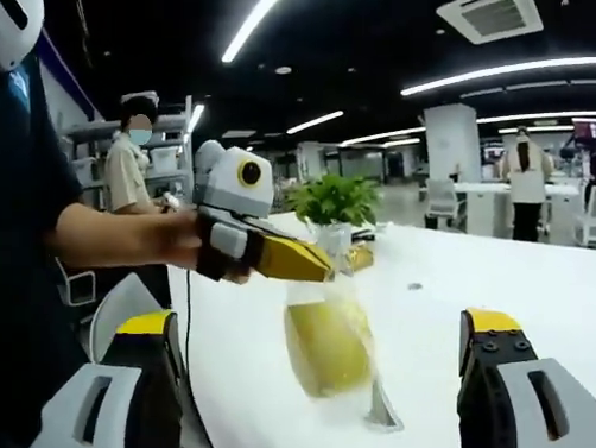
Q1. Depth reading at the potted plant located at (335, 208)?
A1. Around 0.92 metres

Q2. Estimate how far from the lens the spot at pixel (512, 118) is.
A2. Around 3.69 metres

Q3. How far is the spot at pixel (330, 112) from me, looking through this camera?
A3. Around 4.92 metres

